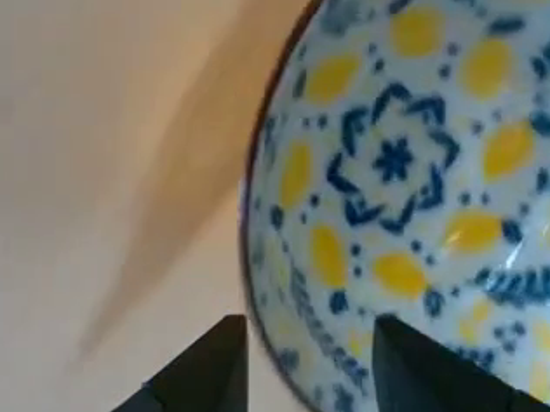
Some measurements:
Input: Relative to the surface at (479, 374), how far back does the surface at (91, 294) sit, in inches? Use a full sentence.
Output: Taking the surface at (479, 374) as the reference, the surface at (91, 294) is farther away by 2.7 in.
Input: At what distance from the camera does the surface at (340, 400) appear, in inches? Use a full sentence.
Output: The z-distance from the camera to the surface at (340, 400) is 5.3 in.
Input: What's the camera's distance to the surface at (2, 162), in inches? Use a full sentence.
Output: Seen from the camera, the surface at (2, 162) lies at a depth of 5.3 in.
